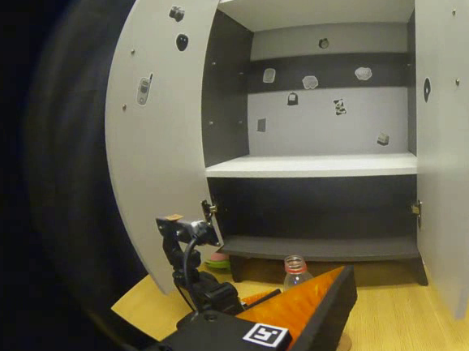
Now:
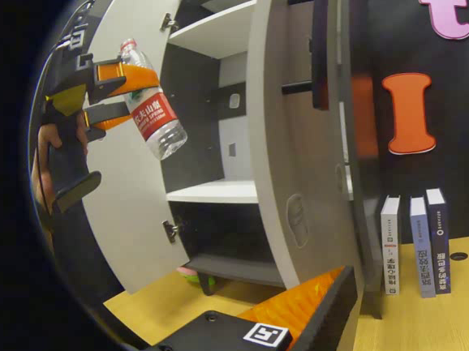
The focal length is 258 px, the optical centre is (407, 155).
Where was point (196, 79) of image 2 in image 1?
[236, 50]
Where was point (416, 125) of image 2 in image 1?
hidden
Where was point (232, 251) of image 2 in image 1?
[265, 230]
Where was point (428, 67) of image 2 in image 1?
hidden
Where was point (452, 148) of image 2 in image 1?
hidden
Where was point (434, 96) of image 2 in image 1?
hidden
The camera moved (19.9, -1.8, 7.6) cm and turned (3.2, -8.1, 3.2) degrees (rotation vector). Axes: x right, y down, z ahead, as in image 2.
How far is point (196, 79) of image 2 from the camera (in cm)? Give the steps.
Match in image 1: (236, 50)
Lens distortion: too large to triangulate
Depth ≈ 53.5 cm
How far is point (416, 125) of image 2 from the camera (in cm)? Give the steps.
Match in image 1: hidden, so can't triangulate
Depth ≈ 82.8 cm
